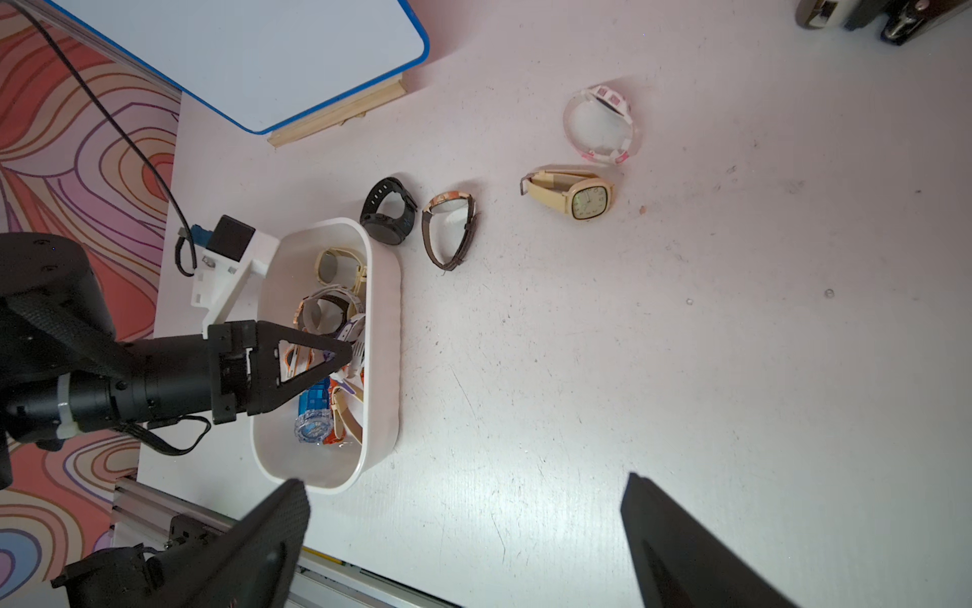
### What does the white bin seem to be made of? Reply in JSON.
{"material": "plastic"}

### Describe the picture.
A black robot gripper reaches over a white bin of watches on a pale table, with several more watches lying beside it.

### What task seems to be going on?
Sorting watches with a robot

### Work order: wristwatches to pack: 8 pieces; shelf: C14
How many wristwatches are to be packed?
The work order lists 8 pieces to pack.

### How much left-right adjustment before the fingers are lined up with the black watch @ column 388, row 219? Tell me briefly.
Best guess: 9 cm left.

### With 40 cm more along my pointing direction, would I still be short of the black watch @ column 388, row 219?
no

